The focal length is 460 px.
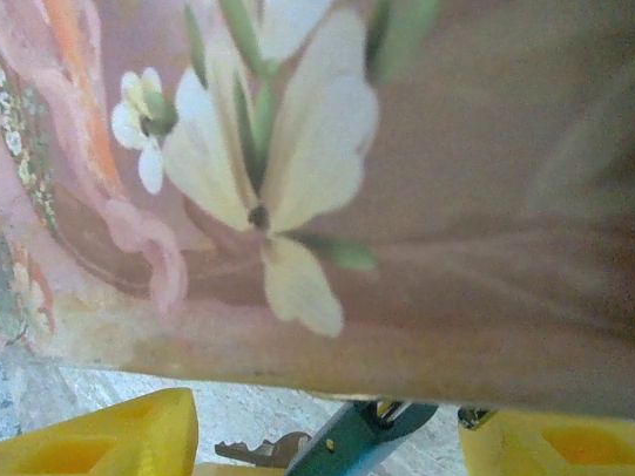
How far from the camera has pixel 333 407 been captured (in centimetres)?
16.5

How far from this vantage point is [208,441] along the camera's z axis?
0.752 ft

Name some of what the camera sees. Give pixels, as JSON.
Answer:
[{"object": "padlock", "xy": [348, 455]}, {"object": "plain metal key", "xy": [255, 455]}]

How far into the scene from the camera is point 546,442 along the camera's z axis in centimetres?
6.7

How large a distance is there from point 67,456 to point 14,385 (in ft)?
1.61

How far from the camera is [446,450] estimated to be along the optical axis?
13.6cm

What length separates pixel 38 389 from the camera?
1.353 ft

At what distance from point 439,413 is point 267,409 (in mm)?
82

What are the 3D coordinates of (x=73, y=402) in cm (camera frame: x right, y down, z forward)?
(-18.9, 12.8, 35.6)

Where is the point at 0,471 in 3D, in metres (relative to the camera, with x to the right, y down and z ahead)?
(-0.043, 0.032, 0.063)

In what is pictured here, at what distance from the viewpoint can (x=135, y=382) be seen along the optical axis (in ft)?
0.89

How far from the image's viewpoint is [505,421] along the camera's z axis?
7.3 centimetres

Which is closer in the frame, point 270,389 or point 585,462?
point 585,462

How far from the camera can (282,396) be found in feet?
0.60

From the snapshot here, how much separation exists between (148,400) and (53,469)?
0.02 m
